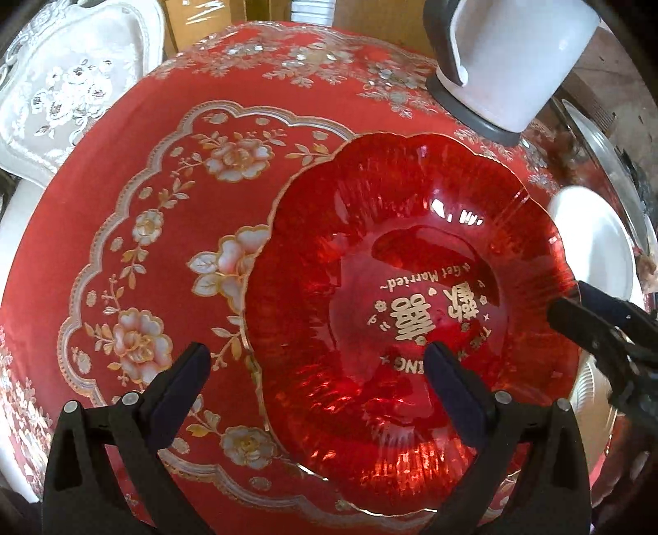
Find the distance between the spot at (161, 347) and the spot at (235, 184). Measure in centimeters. Approximately 12 centimeters.
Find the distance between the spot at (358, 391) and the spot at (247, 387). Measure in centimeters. Approximately 6 centimeters.
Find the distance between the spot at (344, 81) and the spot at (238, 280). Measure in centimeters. Approximately 23 centimeters.
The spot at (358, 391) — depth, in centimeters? 12 centimeters from the camera.
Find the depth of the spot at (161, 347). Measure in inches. Close to 5 inches.
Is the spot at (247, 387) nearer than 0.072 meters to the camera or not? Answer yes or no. No.
